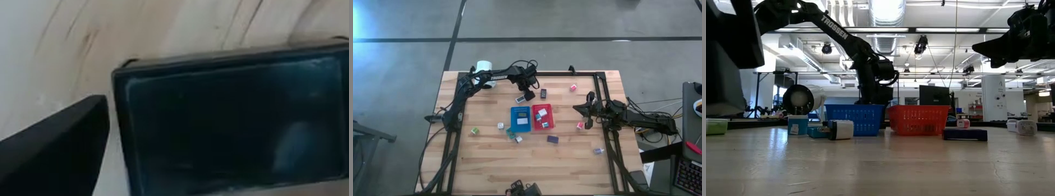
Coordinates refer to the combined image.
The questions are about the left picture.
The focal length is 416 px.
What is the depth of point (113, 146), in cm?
11.2
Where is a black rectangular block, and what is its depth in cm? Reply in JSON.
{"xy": [242, 122], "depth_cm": 9.7}
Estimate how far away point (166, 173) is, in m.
0.10
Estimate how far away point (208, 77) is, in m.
0.10
